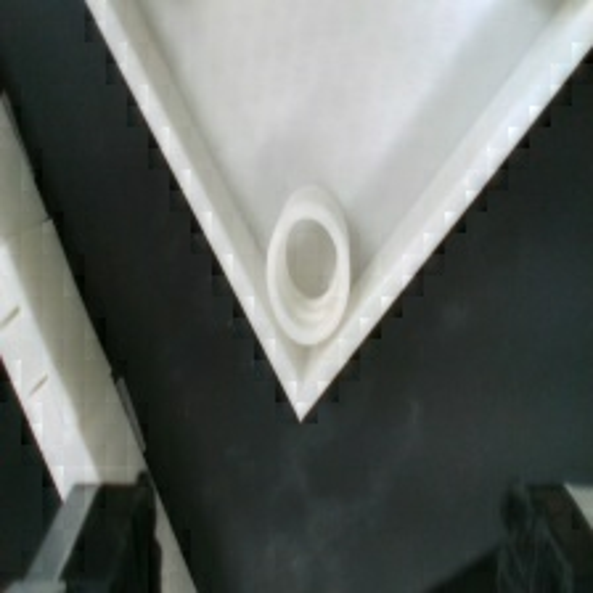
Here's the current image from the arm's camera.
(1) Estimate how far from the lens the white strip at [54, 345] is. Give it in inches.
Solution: It's roughly 7.2 inches from the lens.
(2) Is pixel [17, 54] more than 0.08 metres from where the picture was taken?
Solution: Yes
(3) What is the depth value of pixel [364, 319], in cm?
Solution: The camera is 16.2 centimetres from pixel [364, 319].
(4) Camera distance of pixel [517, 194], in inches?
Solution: Close to 7.0 inches.
